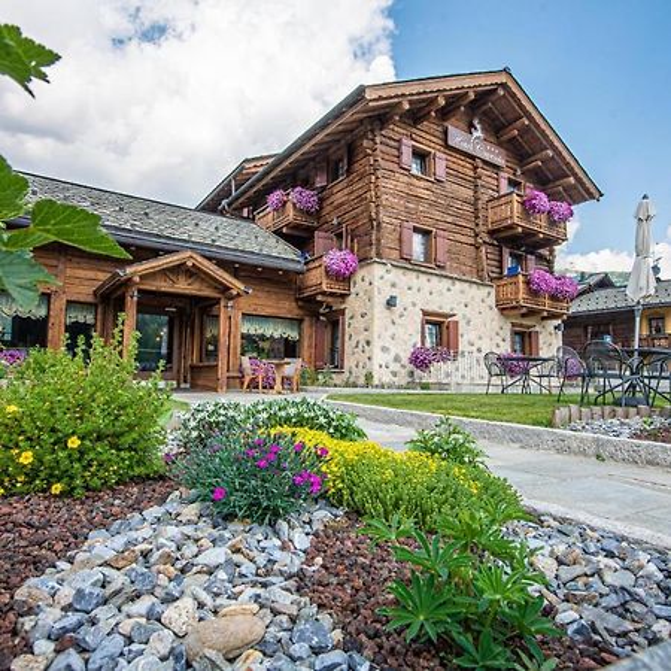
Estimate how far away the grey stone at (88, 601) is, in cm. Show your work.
Edge pixels: (71, 598), (104, 598)
Actual size: about 10.8 cm
Size in pixels = 104 - 71 = 33 px
Focal length: about 490 px
Depth = focal length * actual size / size in pixels = 490 * 10.8 / 33 = 160.4 cm
